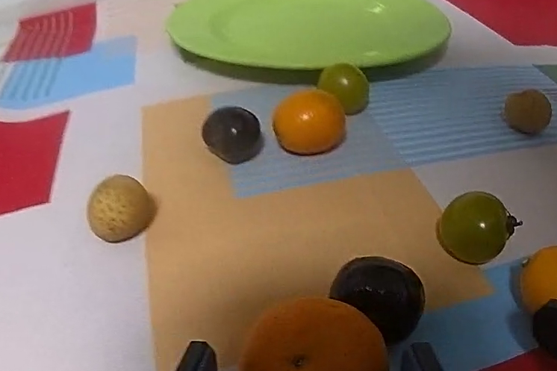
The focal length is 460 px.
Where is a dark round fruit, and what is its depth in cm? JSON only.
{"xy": [386, 290], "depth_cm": 13.6}
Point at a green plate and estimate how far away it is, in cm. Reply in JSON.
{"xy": [286, 20], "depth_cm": 34.2}
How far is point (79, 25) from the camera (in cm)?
35.5
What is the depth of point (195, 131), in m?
0.237
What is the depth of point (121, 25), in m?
0.358
